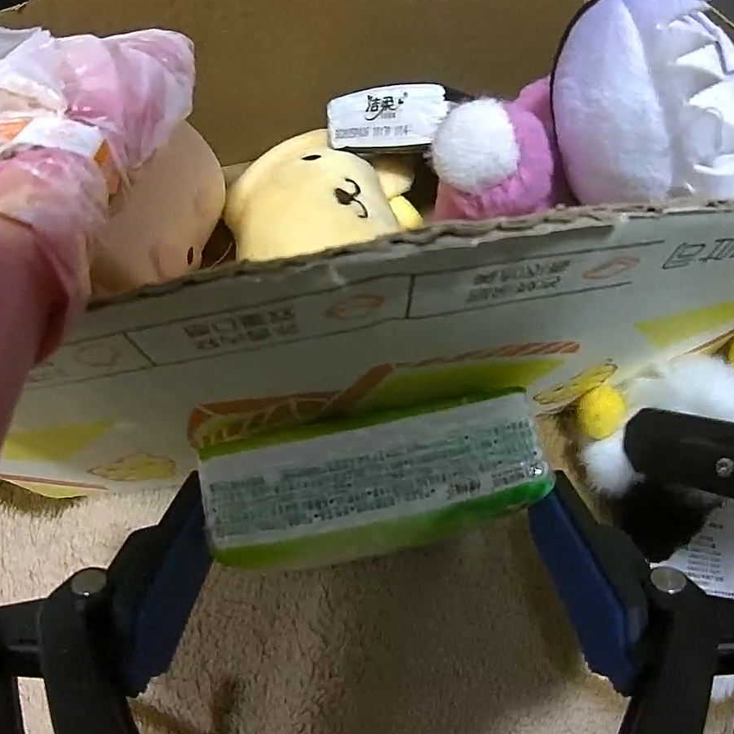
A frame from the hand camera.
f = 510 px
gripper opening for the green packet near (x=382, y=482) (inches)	1.2
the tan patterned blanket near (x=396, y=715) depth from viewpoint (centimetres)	11.7
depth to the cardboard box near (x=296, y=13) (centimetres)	15.1
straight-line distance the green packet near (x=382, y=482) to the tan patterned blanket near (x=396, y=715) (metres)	0.080
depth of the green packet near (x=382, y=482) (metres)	0.100
